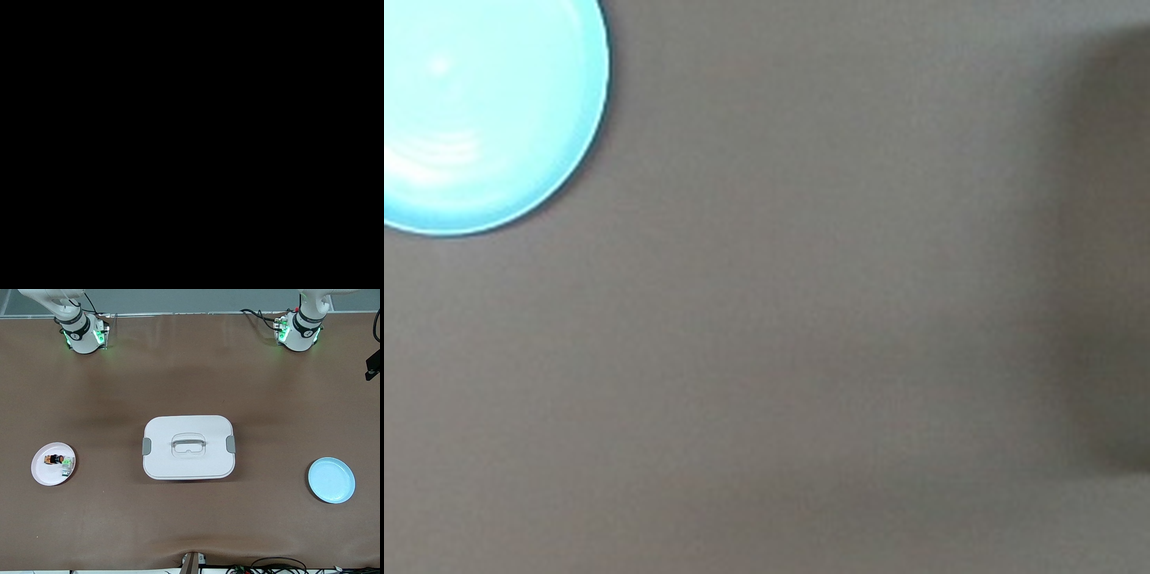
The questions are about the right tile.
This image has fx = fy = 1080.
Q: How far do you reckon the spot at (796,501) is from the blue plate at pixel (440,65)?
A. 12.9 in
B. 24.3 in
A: A
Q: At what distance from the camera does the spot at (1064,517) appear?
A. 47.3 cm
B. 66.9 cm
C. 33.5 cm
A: B
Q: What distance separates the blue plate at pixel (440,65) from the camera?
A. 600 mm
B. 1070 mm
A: A
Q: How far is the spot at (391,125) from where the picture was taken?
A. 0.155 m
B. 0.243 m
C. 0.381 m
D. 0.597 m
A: D
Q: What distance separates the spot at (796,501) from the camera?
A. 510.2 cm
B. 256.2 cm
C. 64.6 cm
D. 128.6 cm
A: C
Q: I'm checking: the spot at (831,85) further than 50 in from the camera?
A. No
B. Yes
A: A
